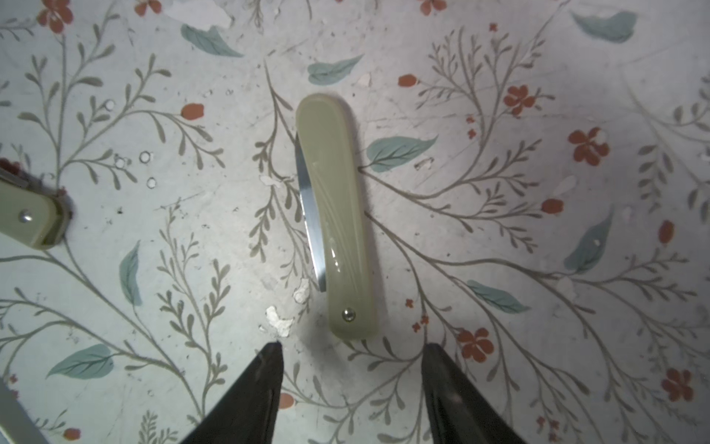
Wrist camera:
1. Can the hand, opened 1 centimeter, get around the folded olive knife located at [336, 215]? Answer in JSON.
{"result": false}
